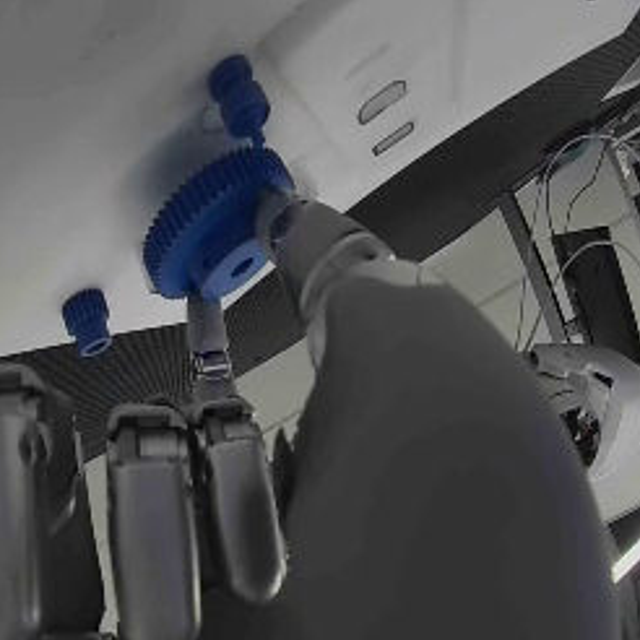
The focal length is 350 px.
Who's farther from the camera here, the surface at column 508, row 295 or the surface at column 300, row 97? Reply in plain English. -> The surface at column 508, row 295, by depth.
What's the depth to the surface at column 258, row 9, in cm? Reply in plain English. -> Somewhere near 8.5 cm.
Along the viewing direction, how far away is the surface at column 519, row 81, in cm? Reply in plain English. -> Depth: 20.5 cm.
What distance separates the surface at column 349, row 55 from the camera, in cm? Reply in plain English. -> Somewhere near 11.2 cm.
i need the depth for the surface at column 115, row 383
Answer in cm. Reply in plain English. -> Roughly 33.8 cm.
